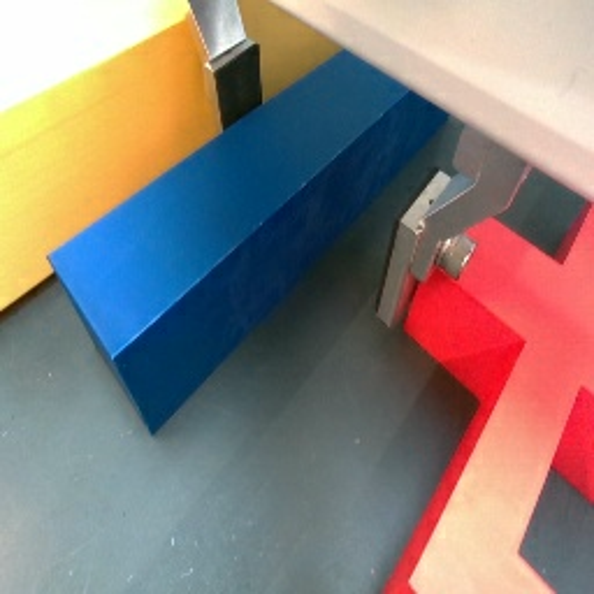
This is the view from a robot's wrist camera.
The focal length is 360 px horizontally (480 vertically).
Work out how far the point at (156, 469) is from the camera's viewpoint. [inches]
4.3
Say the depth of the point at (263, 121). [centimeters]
13.3
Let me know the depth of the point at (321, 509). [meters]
0.106
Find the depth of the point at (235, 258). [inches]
4.1
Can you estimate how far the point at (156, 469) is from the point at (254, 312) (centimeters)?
4.9
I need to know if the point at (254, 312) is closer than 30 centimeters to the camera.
Yes.
